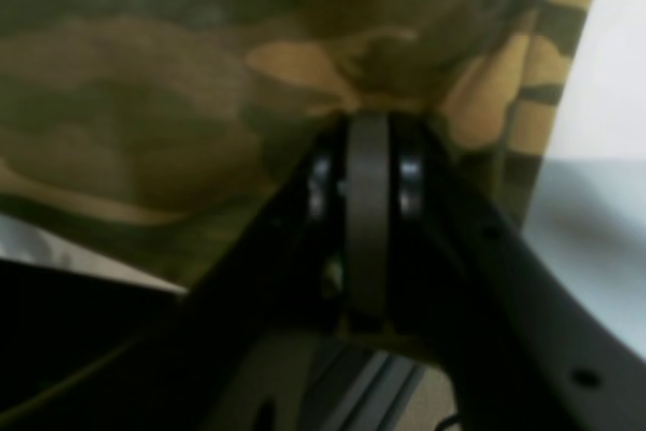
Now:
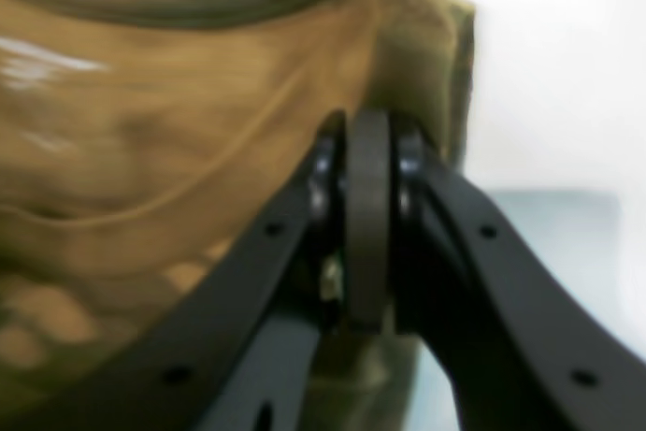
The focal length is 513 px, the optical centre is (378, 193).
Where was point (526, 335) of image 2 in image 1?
on the gripper
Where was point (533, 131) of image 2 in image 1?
out of view
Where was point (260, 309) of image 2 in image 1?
on the gripper
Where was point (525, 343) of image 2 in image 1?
on the gripper
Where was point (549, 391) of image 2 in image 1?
on the gripper
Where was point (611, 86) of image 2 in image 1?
out of view
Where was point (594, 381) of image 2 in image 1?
on the gripper
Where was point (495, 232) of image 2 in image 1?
on the gripper
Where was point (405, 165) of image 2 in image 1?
on the gripper
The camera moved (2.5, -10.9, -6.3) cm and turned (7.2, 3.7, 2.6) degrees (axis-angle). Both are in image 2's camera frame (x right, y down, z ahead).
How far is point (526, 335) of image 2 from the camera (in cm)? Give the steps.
Match in image 1: it moves with the camera, so can't triangulate
Estimated depth: about 6.2 cm
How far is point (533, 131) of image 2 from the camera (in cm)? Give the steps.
Match in image 1: out of view, so can't triangulate
Estimated depth: about 13.9 cm
